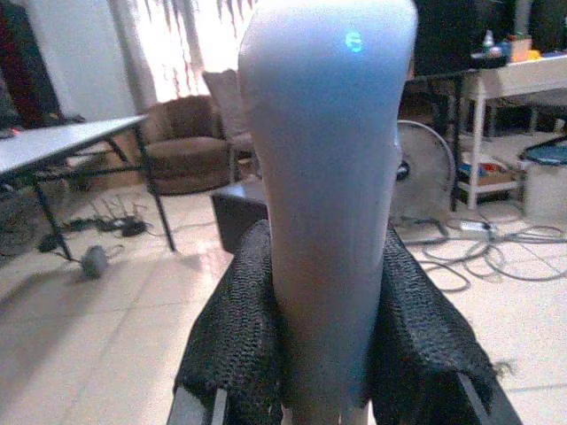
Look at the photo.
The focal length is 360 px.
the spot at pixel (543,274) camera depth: 120.1 centimetres
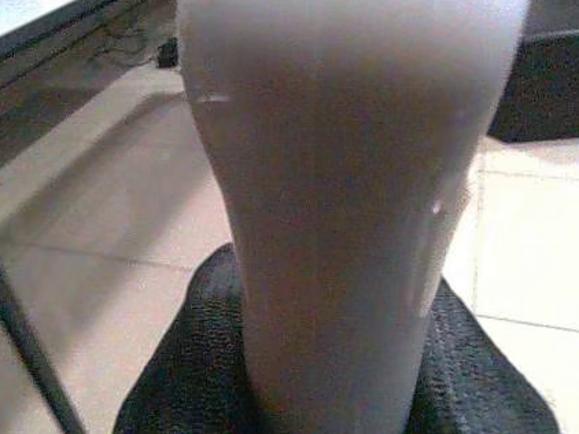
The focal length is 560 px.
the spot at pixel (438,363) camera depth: 6.3 centimetres
